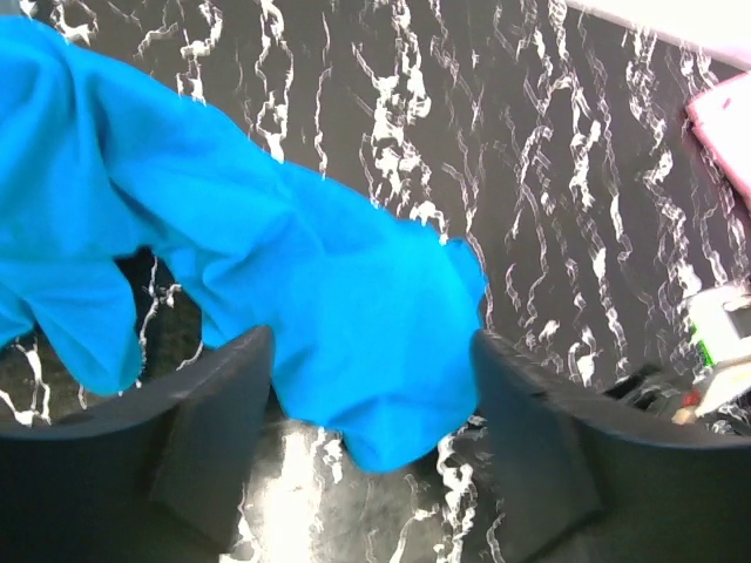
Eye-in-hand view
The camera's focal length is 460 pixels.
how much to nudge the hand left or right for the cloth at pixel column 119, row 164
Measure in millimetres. left 125
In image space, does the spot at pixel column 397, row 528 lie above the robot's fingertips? no
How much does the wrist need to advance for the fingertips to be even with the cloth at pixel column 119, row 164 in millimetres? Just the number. 107
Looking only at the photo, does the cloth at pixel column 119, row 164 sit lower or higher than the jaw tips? higher
